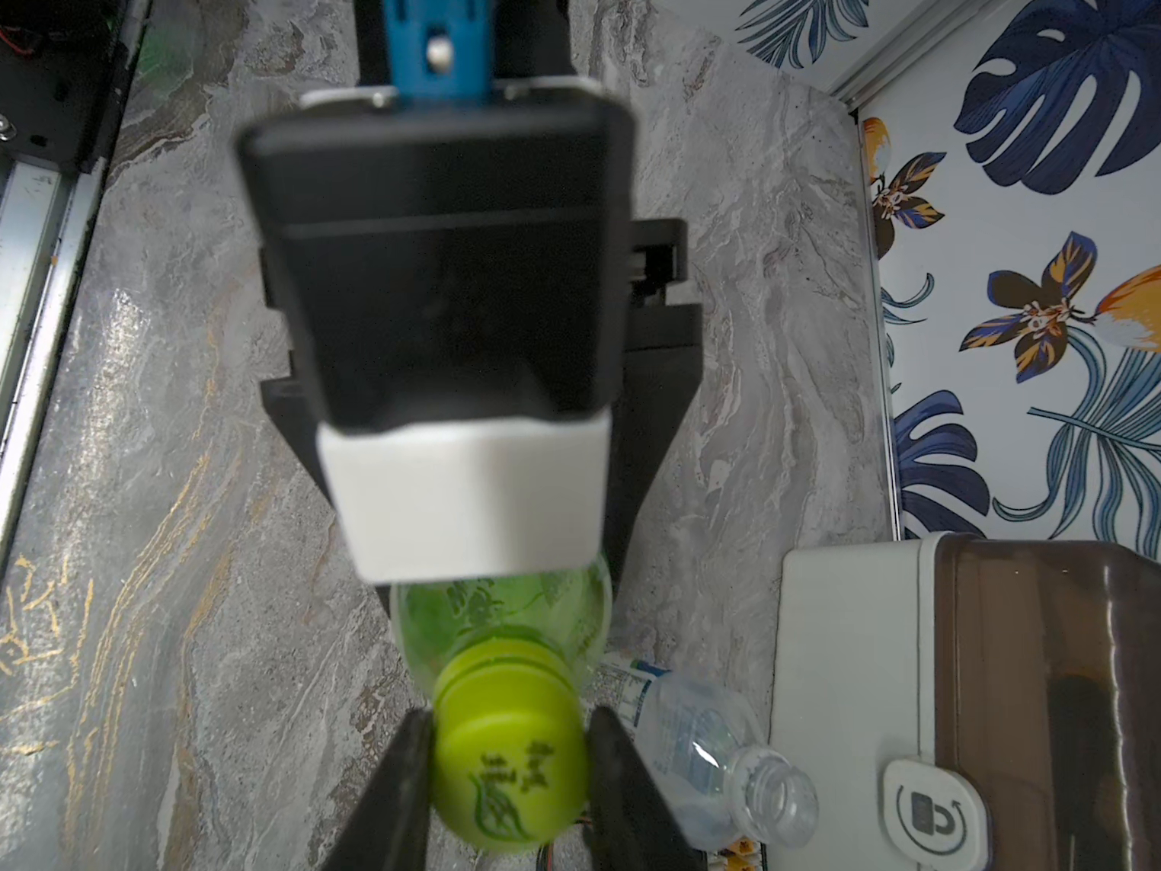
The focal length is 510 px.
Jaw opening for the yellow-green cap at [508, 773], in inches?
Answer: Approximately 1.0 inches.
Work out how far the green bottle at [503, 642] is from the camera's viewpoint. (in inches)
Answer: Approximately 3.8 inches.
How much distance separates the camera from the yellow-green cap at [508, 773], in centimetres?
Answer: The camera is 8.3 centimetres from the yellow-green cap at [508, 773].
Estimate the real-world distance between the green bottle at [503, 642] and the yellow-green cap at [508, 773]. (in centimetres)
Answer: Somewhere around 2.0 centimetres.
